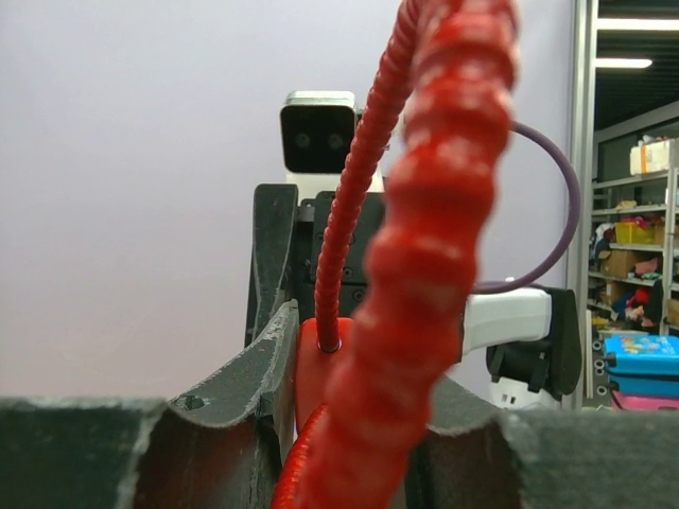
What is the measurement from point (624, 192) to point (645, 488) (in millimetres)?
6174

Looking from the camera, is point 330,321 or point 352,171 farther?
point 330,321

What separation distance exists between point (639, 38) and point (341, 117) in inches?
177.53

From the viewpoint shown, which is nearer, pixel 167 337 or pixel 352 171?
pixel 352 171

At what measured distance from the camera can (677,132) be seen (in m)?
4.51

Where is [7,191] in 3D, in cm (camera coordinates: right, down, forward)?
(-55.2, -10.5, 75.5)

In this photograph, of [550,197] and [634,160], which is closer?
[550,197]

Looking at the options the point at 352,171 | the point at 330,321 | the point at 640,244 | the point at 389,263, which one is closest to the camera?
the point at 389,263

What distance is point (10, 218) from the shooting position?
2.487 ft

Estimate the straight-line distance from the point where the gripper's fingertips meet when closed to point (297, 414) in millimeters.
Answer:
40

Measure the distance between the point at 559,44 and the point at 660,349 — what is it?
2.31 metres

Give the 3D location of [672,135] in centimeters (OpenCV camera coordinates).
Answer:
(328.8, -118.1, 451.2)

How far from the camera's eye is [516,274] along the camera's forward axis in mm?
768

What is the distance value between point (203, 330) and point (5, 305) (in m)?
0.34

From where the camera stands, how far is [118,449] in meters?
0.03

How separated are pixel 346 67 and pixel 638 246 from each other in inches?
197.20

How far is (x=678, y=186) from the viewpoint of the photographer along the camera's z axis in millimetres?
4287

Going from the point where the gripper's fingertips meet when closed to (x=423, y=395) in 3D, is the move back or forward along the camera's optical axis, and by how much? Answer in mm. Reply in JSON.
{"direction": "back", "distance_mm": 94}

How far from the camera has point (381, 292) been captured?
0.174 ft

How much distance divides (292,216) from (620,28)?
4117mm

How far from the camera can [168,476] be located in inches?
1.56

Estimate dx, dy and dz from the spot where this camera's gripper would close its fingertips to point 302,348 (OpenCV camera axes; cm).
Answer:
(-0.8, 0.7, -2.3)

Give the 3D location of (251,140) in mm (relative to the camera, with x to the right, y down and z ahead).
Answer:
(-144, -188, 756)

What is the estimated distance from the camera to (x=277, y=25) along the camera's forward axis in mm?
744

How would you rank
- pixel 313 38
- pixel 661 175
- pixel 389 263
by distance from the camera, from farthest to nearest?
pixel 661 175, pixel 313 38, pixel 389 263

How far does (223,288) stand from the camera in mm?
772

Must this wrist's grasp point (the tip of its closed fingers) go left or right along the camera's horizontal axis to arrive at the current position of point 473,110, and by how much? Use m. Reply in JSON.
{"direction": "right", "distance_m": 0.017}
